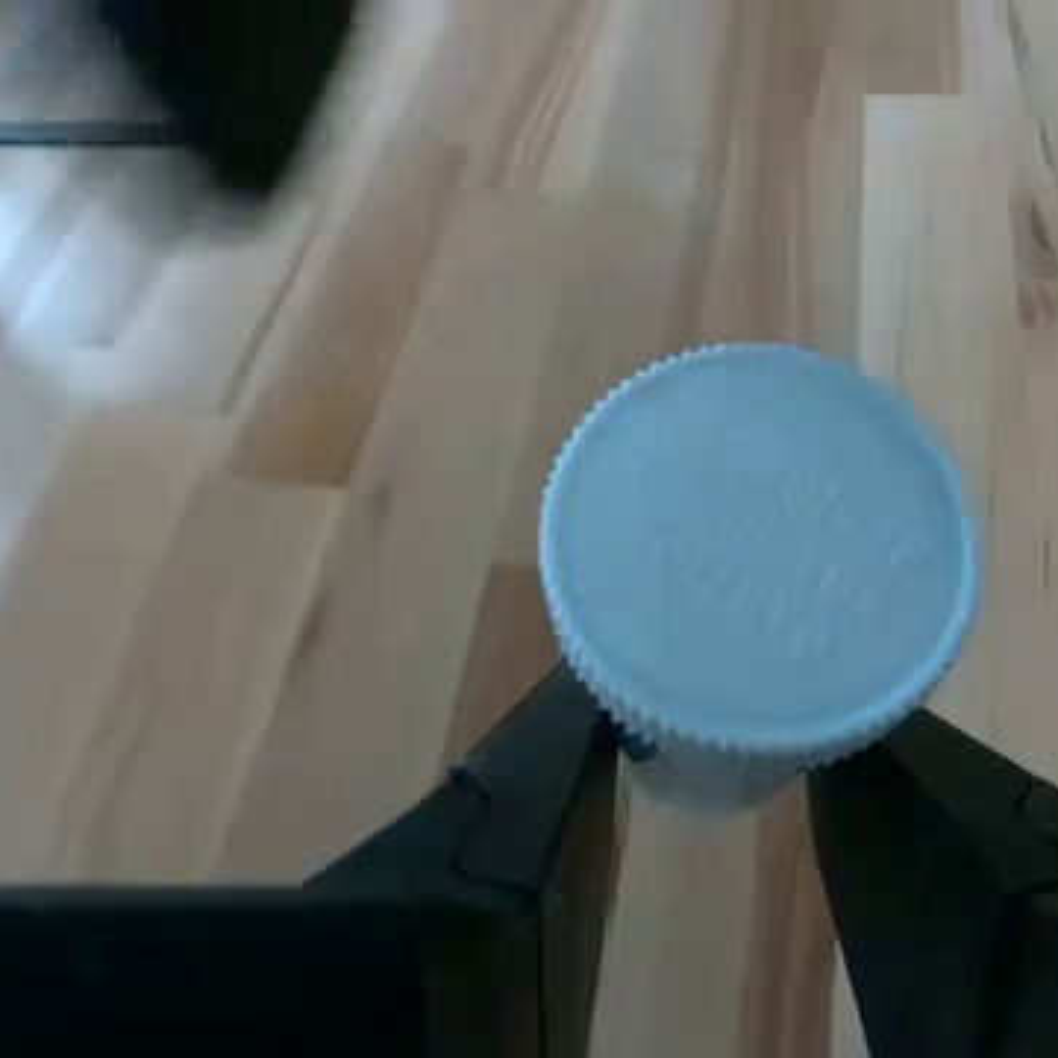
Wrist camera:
[request] Am I right that the white ribbed cap at column 759, row 539 is wider than 20 mm? Return a boolean.
[reply] True
